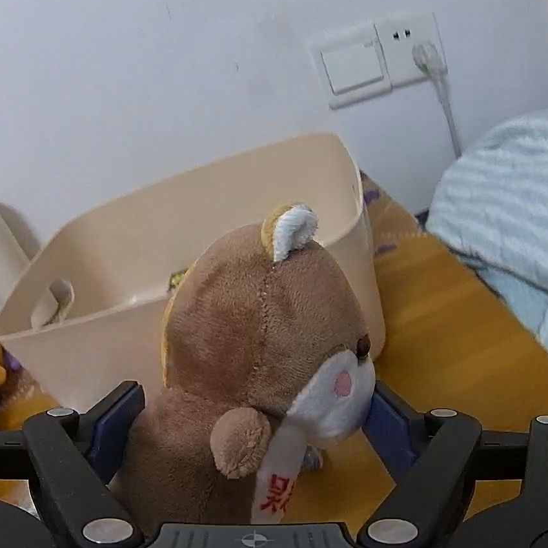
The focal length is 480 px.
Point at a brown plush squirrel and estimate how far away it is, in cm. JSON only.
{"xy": [268, 369], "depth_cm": 10.6}
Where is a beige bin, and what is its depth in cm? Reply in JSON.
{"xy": [114, 259], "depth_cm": 50.2}
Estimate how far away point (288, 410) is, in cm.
10.6
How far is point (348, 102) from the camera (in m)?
0.57
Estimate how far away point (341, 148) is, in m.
0.38
